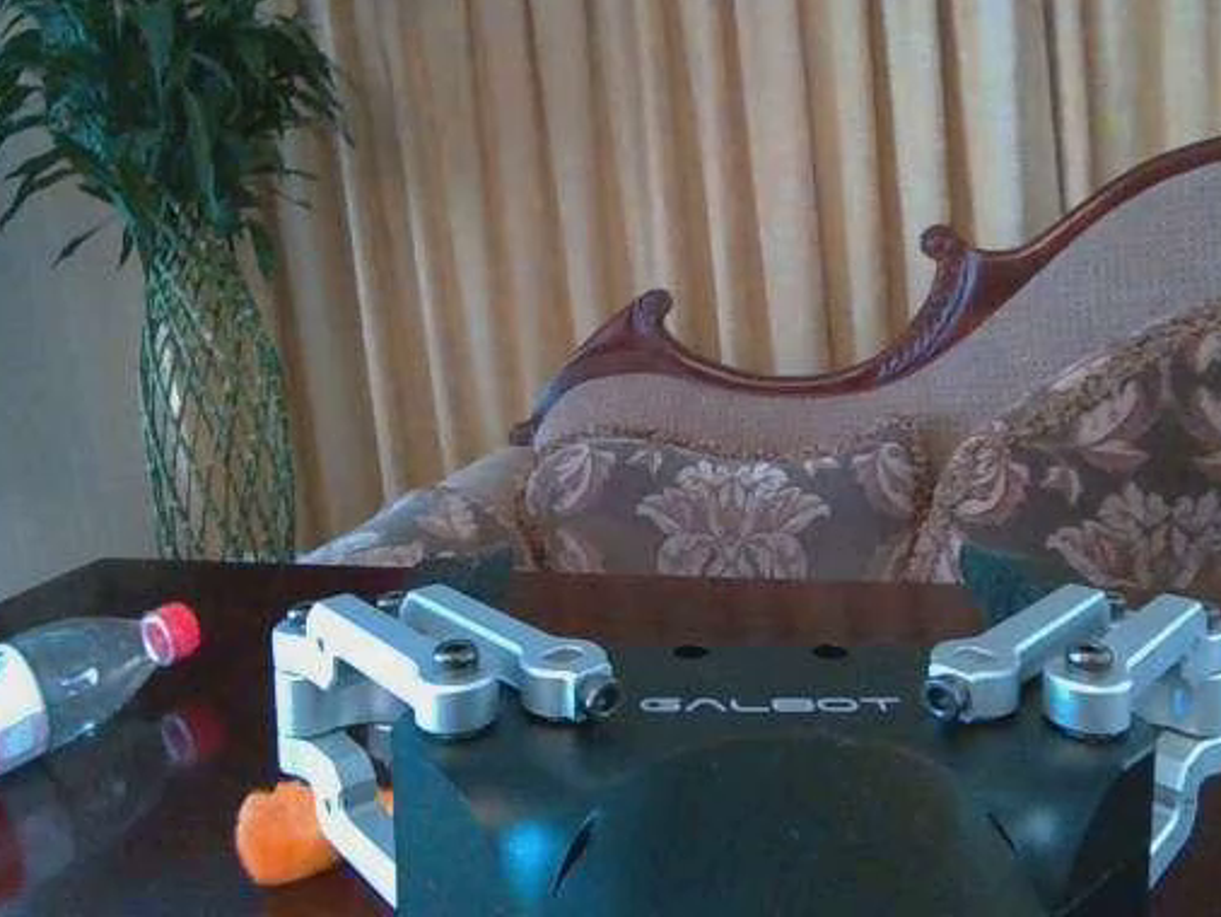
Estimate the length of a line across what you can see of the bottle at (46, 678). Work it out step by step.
True size ≈ 6.1 cm
Edges: (24, 632), (74, 736)
Size in the image = √((74 - 24)² + (736 - 632)²) = 115 px
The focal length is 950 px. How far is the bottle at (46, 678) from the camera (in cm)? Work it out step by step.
Distance = focal length × true size / size in the image = 950 × 6.1 / 115 = 50.4 cm
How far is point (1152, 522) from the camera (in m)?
1.334
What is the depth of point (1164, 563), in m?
1.320
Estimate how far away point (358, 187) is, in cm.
265.1
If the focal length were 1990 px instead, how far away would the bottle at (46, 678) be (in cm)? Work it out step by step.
Distance = focal length × true size / size in the image = 1990 × 6.1 / 115 = 105.6 cm
